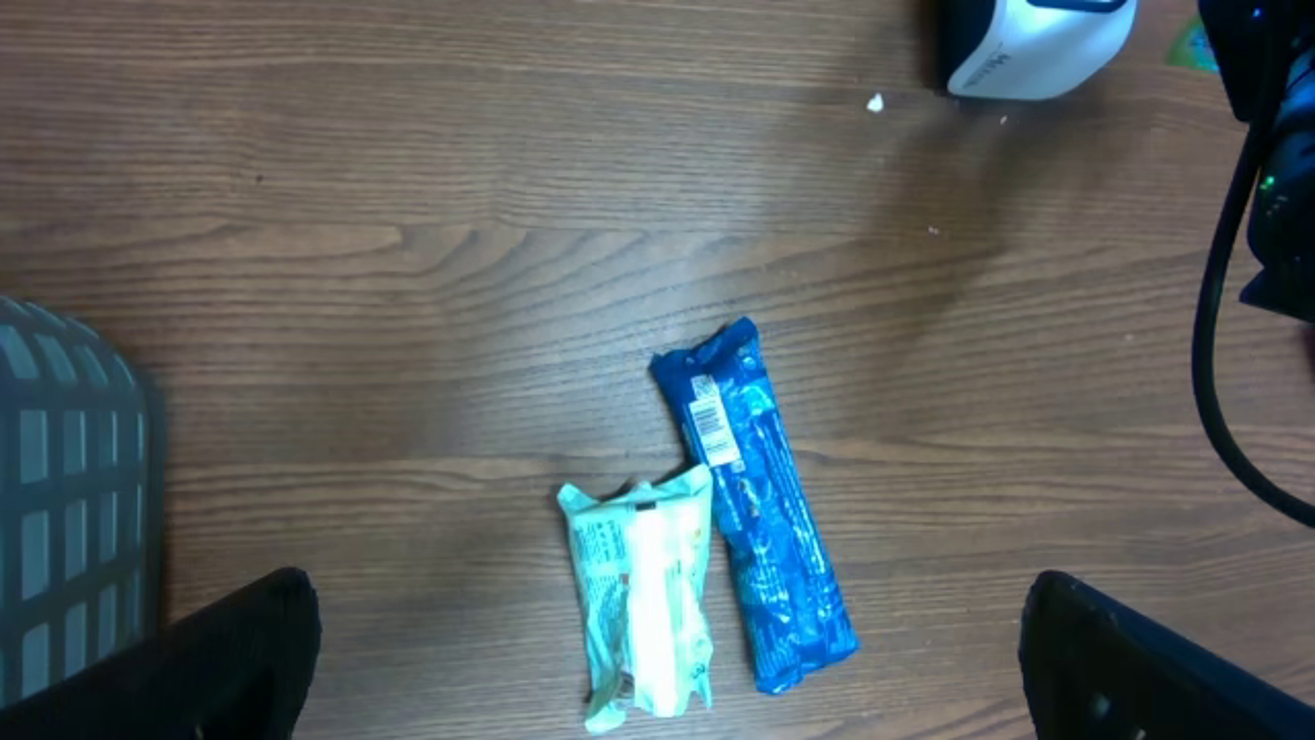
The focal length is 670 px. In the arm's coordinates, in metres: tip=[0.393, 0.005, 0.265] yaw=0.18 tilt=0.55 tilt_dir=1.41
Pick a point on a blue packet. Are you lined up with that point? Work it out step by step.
Blue packet: pixel (714, 381)
Where the gripper would land: (557, 465)
Error right in the picture ≈ 0.079 m
Error up in the picture ≈ 0.045 m
Picture right, in the arm's axes = (cos(yaw), sin(yaw)) = (cos(0.18), sin(0.18)) = (0.984, 0.179)
Picture up, in the arm's axes = (-sin(yaw), cos(yaw)) = (-0.179, 0.984)
Move = error right × picture right + error up × picture up = 0.079 × (0.984, 0.179) + 0.045 × (-0.179, 0.984) = (0.070, 0.058) m
Target = tip + move = (0.393, 0.005) + (0.070, 0.058) = (0.463, 0.063) m
Distance to move = √(0.070² + 0.058²) = 0.091 m
Lined up (within 0.02 m)? 0.091 ≥ 0.02, so no
